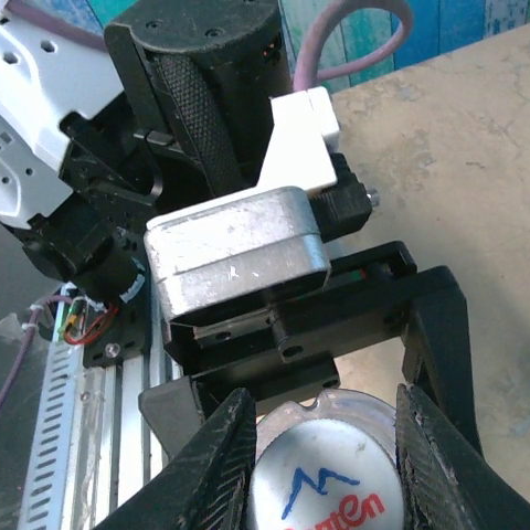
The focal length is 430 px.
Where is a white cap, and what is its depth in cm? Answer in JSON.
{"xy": [325, 475], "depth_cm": 7.8}
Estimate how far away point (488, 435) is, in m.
0.322
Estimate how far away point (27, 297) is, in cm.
53.7
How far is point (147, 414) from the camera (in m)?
0.144
